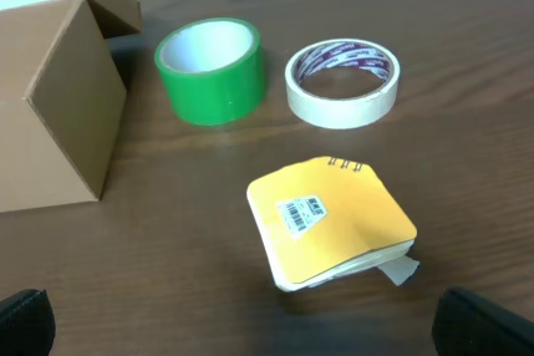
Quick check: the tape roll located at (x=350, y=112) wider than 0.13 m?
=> nope
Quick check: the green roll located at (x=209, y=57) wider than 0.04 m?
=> yep
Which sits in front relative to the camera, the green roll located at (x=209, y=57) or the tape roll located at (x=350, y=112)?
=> the tape roll
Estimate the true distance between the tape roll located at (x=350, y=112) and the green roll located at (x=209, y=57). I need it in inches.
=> 5.6 in
